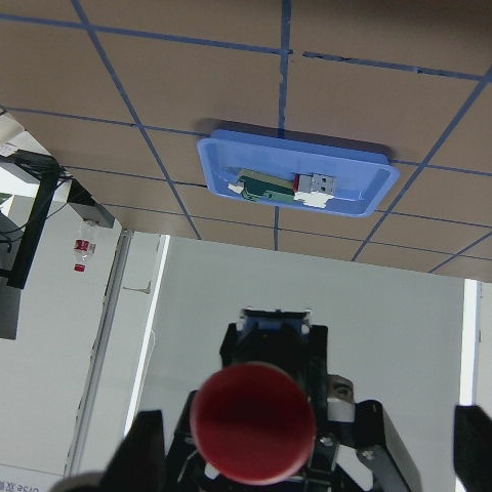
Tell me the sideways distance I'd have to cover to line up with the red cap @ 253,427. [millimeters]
Left: 17 mm
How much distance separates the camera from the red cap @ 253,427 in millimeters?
152 mm
